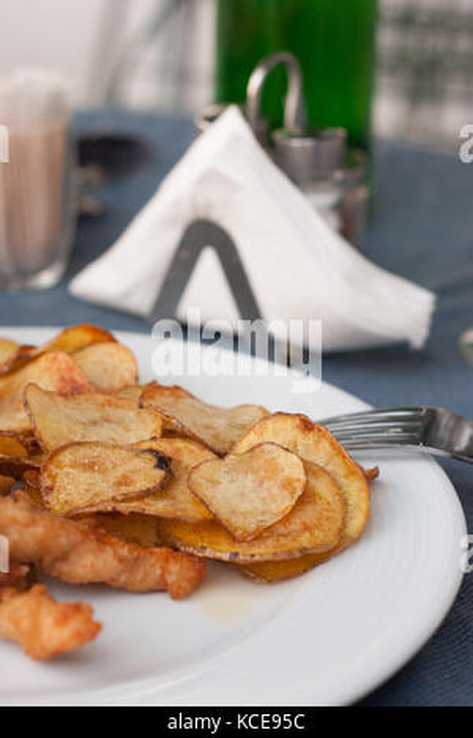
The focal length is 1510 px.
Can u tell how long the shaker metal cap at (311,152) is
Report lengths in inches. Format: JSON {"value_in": 1.3}
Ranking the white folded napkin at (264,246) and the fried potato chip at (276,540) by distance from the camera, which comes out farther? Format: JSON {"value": "white folded napkin"}
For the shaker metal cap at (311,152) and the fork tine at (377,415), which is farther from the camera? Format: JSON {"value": "shaker metal cap"}
